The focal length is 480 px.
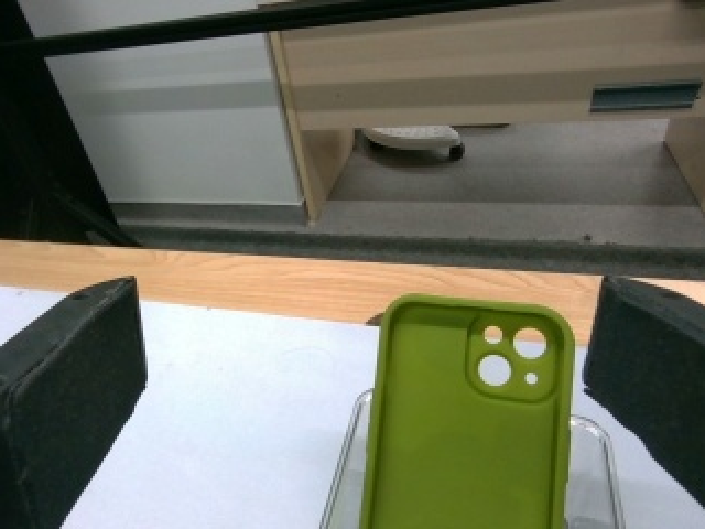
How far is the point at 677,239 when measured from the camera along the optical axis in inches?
53.78

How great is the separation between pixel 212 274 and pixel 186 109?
1.178 m

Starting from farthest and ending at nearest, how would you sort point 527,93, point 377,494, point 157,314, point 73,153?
point 73,153 > point 527,93 > point 157,314 > point 377,494

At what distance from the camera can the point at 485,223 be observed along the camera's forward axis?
1519 mm

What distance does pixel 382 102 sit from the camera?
1341 mm

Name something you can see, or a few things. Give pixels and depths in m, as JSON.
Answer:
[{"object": "green phone case", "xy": [463, 424], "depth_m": 0.201}]

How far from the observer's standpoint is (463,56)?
120.8cm

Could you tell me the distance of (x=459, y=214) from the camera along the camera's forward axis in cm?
157.1

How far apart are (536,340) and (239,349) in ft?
0.676

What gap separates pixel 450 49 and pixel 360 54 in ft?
0.759

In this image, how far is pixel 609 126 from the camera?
1.929 m

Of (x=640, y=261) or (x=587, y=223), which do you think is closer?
(x=640, y=261)

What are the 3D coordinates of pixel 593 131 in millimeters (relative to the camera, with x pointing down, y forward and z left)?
(-520, 1923, -935)

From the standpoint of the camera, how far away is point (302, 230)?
160.8 cm

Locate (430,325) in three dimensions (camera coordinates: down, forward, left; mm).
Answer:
(27, 212, -34)

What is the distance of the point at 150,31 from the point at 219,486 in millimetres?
1043

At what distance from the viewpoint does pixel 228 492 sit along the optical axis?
262 mm

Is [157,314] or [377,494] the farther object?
[157,314]
